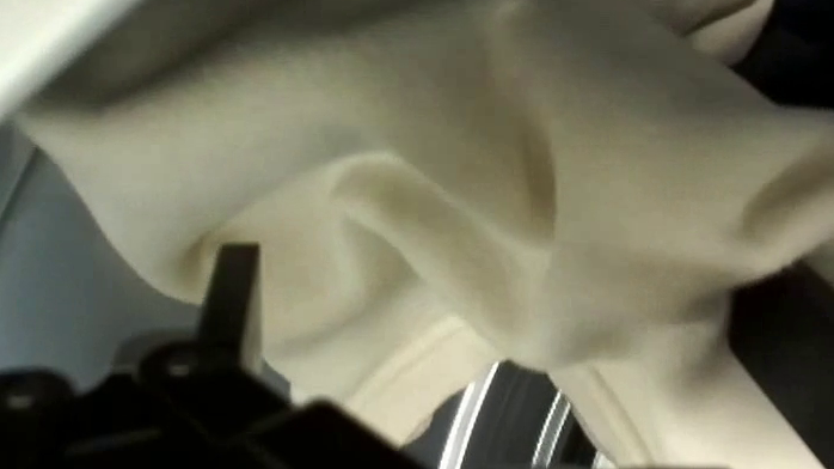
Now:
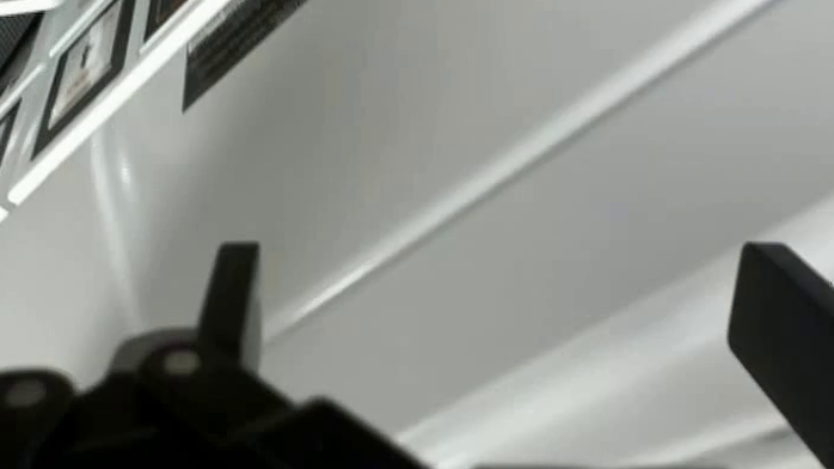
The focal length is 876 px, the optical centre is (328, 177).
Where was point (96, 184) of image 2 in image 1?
out of view
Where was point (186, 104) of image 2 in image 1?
out of view
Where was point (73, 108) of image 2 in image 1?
out of view
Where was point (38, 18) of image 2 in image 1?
out of view
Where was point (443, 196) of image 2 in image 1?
out of view
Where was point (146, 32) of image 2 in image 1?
out of view
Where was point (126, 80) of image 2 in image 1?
out of view
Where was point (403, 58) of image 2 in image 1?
out of view
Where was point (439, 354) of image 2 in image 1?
out of view
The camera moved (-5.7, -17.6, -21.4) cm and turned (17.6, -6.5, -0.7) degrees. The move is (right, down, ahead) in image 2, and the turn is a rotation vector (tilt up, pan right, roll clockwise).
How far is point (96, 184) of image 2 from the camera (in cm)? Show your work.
Match in image 1: out of view, so can't triangulate
Estimated depth: about 54.5 cm
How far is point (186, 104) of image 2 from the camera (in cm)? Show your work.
Match in image 1: out of view, so can't triangulate
Estimated depth: about 49.7 cm
